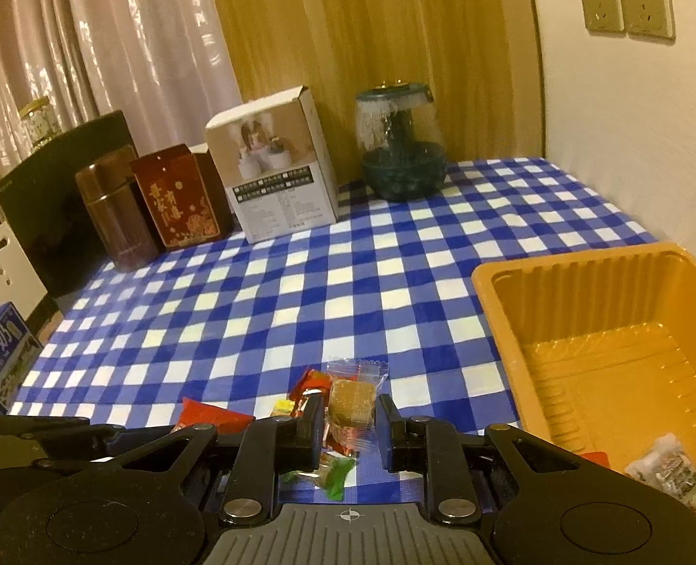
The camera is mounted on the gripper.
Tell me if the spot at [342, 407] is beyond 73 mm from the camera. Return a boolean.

True

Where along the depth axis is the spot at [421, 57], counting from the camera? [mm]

Measured from the camera, the spot at [421, 57] is 490 mm away.

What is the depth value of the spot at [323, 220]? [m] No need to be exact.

In this image, the depth of the spot at [323, 220] is roughly 0.50 m.

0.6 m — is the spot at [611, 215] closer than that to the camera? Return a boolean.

True

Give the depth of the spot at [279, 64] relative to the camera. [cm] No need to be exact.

From where the picture was taken, the spot at [279, 64] is about 49 cm away.

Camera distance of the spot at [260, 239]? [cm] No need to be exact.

The depth of the spot at [260, 239] is 51 cm.

